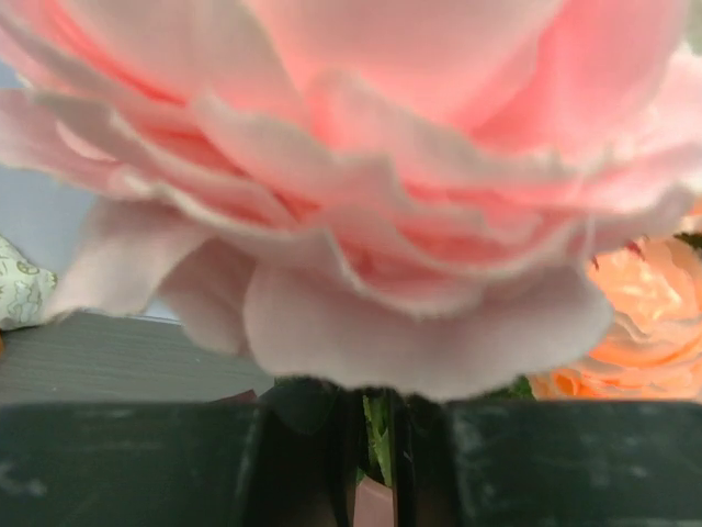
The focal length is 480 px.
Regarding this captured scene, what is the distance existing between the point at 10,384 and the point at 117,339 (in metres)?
0.134

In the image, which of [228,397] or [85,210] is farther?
[85,210]

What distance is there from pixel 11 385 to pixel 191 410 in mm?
731

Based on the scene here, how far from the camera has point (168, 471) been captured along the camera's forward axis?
3.1 cm

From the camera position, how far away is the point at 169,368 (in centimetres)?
66.6

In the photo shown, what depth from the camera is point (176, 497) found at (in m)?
0.030

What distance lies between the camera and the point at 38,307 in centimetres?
70.8

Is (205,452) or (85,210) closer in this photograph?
(205,452)

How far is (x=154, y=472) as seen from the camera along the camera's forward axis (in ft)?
0.103

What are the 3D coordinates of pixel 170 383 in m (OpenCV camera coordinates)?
(-0.238, 0.159, 0.641)

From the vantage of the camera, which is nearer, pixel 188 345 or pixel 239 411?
pixel 239 411

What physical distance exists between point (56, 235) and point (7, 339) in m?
0.159

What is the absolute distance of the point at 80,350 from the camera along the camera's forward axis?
0.682 meters

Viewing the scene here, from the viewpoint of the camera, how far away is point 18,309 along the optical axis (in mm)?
687

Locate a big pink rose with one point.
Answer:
[362, 164]

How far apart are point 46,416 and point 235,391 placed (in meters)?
0.638

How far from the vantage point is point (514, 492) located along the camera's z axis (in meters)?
0.029

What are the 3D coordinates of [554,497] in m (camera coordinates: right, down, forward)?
(0.013, 0.015, 0.029)
